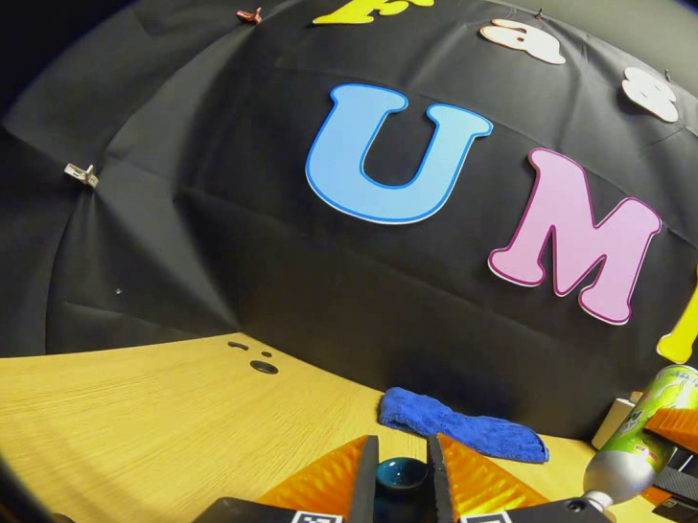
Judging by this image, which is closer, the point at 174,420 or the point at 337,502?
the point at 337,502

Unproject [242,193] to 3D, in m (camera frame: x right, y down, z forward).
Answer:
(-0.255, -0.182, 0.685)

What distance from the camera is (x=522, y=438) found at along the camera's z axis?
18.47 inches

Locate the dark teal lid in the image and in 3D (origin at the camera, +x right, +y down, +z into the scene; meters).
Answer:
(402, 475), at (0.018, 0.105, 0.104)

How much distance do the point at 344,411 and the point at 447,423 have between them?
0.665 ft

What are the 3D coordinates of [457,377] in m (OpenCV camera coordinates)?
(0.228, 0.284, 0.595)

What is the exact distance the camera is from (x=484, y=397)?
1.896 ft

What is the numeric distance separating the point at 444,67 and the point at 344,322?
2.495ft

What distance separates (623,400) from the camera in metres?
0.476

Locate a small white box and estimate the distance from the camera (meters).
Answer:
(614,421), 0.462 meters

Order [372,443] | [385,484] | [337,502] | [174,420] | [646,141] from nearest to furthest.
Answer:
[337,502] → [385,484] → [372,443] → [174,420] → [646,141]

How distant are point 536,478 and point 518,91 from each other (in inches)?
38.27

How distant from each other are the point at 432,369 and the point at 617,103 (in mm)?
1027

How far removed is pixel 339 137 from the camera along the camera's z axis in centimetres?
63.9

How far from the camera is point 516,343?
56.1cm

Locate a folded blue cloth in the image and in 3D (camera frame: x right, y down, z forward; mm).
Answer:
(462,423), at (214, 367, 509)

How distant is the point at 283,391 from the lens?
0.499 m

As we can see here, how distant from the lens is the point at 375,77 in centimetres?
64.1

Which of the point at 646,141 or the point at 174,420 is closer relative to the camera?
the point at 174,420

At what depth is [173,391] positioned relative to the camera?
341 mm
